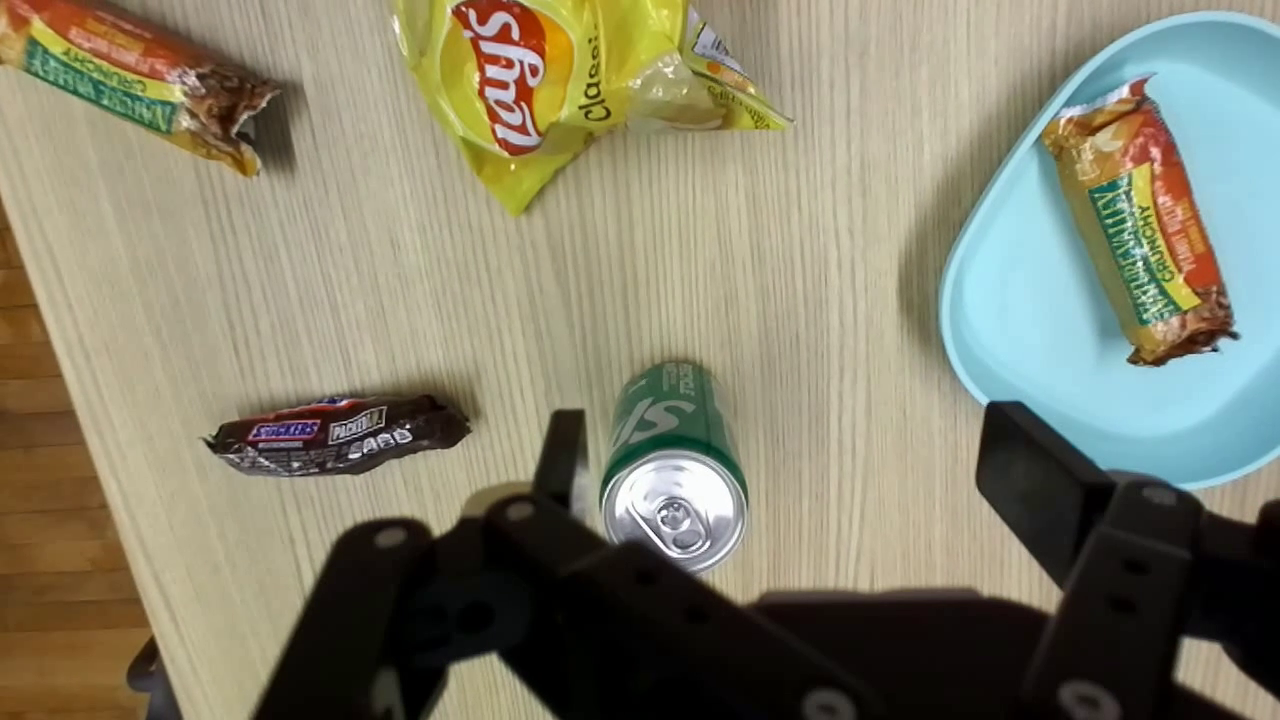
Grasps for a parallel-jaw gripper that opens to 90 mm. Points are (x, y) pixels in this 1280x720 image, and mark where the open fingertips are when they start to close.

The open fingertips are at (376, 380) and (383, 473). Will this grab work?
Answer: Yes

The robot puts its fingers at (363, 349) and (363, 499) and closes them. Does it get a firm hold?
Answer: Yes

